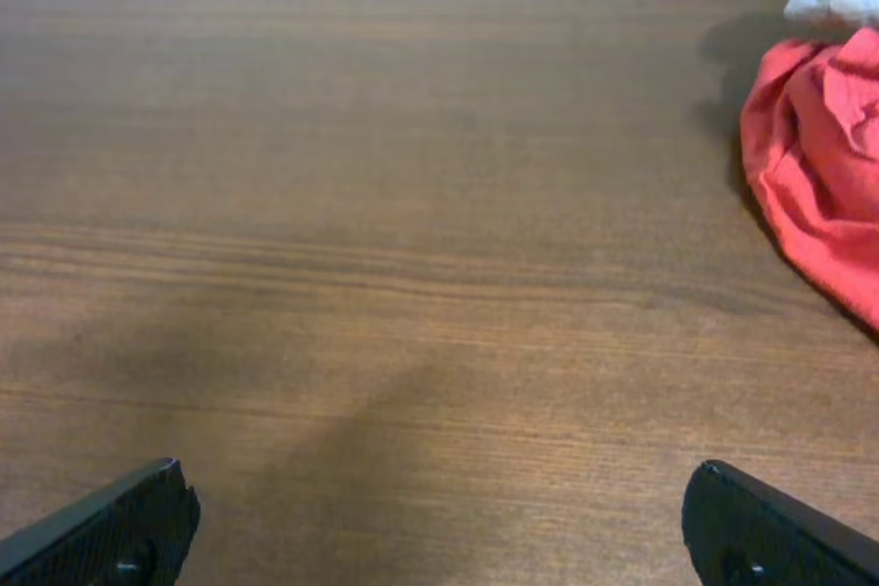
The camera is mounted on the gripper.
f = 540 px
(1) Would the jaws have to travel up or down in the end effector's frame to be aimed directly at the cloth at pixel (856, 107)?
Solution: up
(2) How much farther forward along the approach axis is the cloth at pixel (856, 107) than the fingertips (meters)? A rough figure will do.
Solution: 0.22
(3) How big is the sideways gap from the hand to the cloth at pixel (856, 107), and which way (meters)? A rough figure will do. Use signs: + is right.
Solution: +0.21
